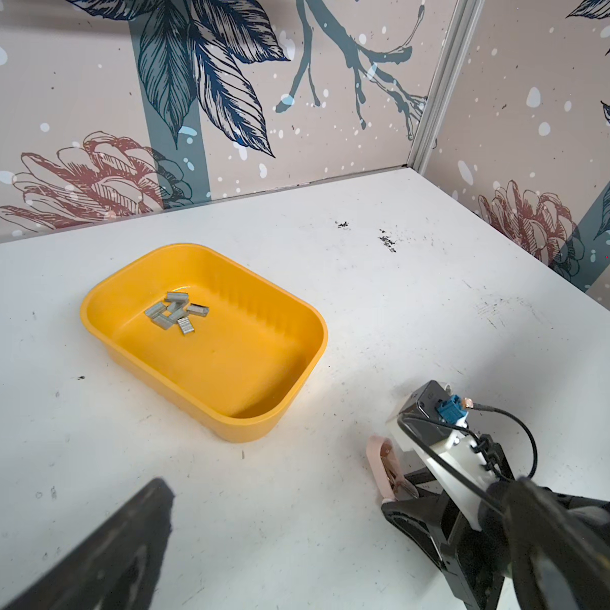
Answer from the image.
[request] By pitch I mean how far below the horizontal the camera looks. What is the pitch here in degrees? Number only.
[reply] 45
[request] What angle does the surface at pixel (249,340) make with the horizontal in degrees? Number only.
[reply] 0
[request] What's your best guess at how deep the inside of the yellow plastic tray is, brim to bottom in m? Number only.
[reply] 0.064
